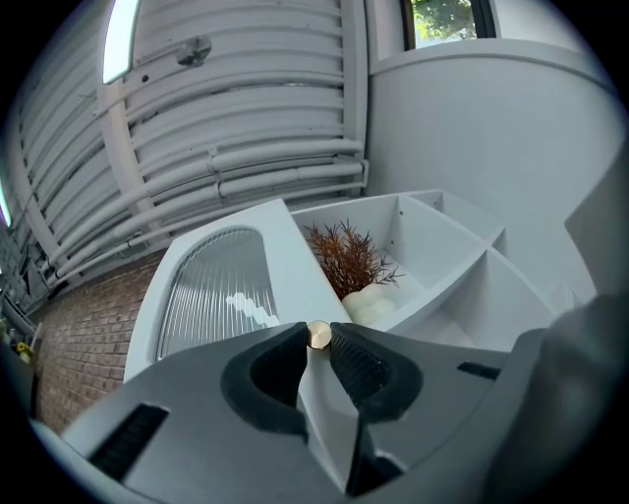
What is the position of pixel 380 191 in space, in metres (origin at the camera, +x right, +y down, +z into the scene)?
(0.542, -0.488, 1.146)

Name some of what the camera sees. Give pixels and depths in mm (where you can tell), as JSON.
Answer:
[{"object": "pale vase", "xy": [369, 308], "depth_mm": 234}, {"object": "small brass knob", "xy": [319, 336]}, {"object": "glass panel", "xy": [221, 290]}, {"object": "dried plant", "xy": [344, 259], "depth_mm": 291}]

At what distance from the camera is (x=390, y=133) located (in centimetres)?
84.6

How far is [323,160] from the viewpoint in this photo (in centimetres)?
124.2

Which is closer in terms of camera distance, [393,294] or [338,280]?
[338,280]

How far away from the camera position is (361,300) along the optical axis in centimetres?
24.4

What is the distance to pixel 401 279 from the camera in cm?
48.5

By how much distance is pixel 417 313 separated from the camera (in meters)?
0.168

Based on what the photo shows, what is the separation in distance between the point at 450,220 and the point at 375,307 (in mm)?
331

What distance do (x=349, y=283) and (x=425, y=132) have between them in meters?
1.012

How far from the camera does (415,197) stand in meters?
0.475

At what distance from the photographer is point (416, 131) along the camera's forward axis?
670 mm

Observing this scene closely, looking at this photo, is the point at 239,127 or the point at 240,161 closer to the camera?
the point at 240,161

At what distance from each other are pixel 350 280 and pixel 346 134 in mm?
1360

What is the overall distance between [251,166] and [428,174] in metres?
1.244

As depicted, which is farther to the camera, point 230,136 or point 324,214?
point 230,136

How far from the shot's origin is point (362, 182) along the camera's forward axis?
107.8cm

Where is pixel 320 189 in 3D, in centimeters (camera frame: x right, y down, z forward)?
(3.3, -43.2, 102.5)
